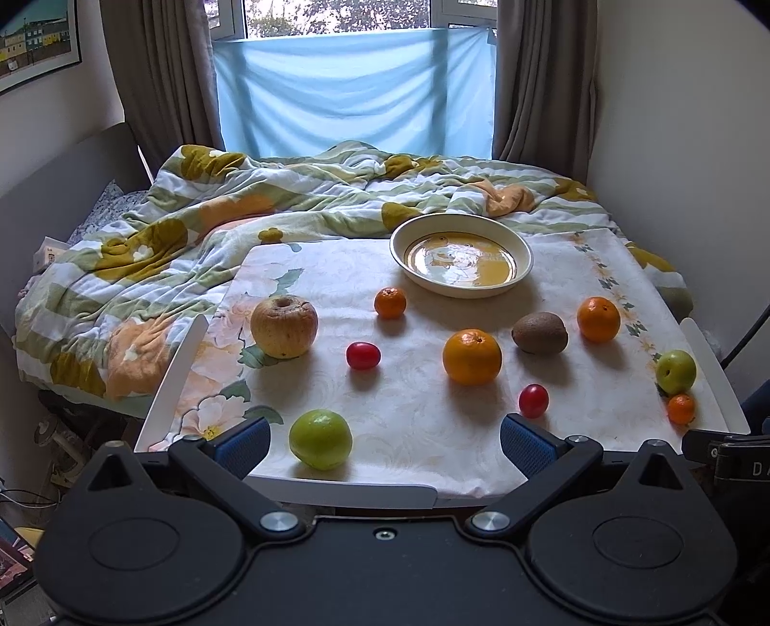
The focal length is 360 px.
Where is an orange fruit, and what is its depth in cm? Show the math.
Pixel: (471, 357)
Opposite edges: (442, 357), (501, 357)
Size in pixels = 501 - 442 = 59 px
Physical size ≈ 5.7 cm
Distance from the camera = focal length · physical size / size in pixels = 360 · 5.7 / 59 = 34.8 cm
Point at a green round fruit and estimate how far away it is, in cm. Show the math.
Pixel: (319, 436)
Opposite edges: (294, 421), (348, 455)
Size in pixels = √((348 - 294)² + (455 - 421)²) = 64 px
Physical size ≈ 5.0 cm
Distance from the camera = focal length · physical size / size in pixels = 360 · 5.0 / 64 = 28.1 cm
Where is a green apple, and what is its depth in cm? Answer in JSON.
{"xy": [674, 370], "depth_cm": 29.9}
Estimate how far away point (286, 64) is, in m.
1.210
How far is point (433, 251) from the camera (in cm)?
50.3
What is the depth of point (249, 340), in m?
0.400
